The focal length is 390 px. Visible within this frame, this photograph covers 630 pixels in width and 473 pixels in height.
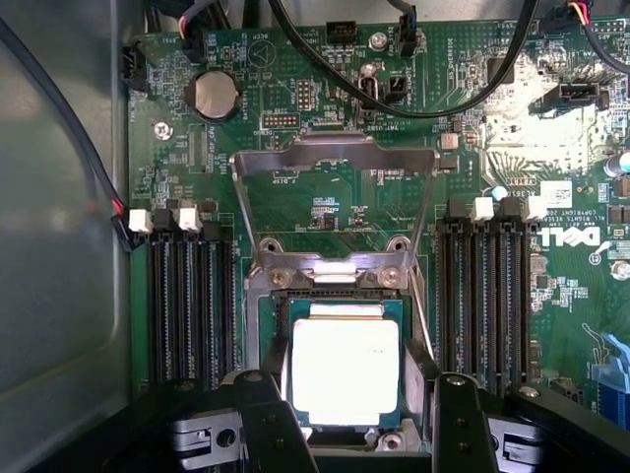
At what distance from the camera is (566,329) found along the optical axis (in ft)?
0.534

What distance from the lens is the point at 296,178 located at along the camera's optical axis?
16.8 centimetres

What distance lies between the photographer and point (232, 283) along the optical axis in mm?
168

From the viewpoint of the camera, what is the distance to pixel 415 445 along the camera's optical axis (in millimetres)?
162

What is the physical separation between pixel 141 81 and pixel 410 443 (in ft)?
0.638

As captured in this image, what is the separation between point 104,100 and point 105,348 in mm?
102

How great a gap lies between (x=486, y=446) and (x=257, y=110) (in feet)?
0.483

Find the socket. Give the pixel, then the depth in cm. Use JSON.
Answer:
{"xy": [335, 291], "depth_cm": 16.1}

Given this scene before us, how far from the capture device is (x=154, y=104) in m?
0.171

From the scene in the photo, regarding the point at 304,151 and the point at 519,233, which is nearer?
the point at 304,151

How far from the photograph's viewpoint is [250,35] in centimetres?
16.9

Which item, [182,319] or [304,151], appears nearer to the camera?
[304,151]

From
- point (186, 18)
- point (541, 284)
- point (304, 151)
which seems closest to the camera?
point (304, 151)

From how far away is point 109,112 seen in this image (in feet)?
0.531

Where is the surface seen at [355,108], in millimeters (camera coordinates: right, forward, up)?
(18, 167, 57)

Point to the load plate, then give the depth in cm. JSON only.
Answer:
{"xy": [335, 153], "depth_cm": 11.1}

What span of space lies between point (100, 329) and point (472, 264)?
15.4 cm

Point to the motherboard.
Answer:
(294, 59)

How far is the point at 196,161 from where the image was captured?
0.170 m

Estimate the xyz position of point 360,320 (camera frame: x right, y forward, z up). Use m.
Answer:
(0.017, 0.143, -0.029)
